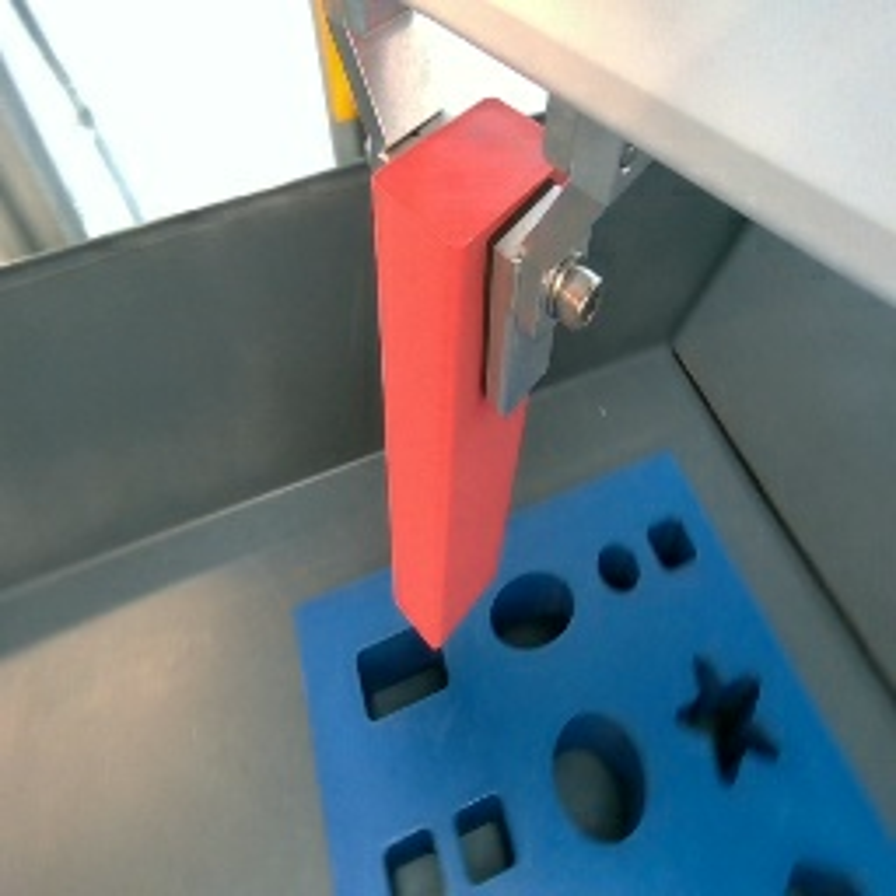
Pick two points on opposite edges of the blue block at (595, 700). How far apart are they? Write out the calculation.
Actual size ≈ 22.9 cm
Edge pixels: (316, 740), (791, 672)
Size in the image = √((791 - 316)² + (740 - 672)²) = 480 px
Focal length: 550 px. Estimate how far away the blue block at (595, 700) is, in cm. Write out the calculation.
Depth = focal length · actual size / size in the image = 550 · 22.9 / 480 = 26.2 cm
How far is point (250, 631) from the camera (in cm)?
33.7
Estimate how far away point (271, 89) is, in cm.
36.1
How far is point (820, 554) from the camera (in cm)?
33.3
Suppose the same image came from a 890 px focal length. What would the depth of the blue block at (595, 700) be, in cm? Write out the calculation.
Depth = focal length · actual size / size in the image = 890 · 22.9 / 480 = 42.5 cm
